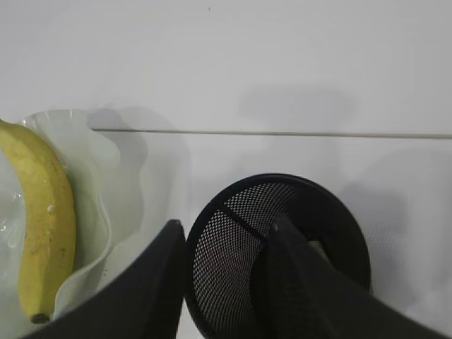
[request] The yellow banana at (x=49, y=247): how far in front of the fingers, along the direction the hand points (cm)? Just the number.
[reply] 13.5
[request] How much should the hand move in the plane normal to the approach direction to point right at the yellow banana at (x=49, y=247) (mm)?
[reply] 141 left and 114 down
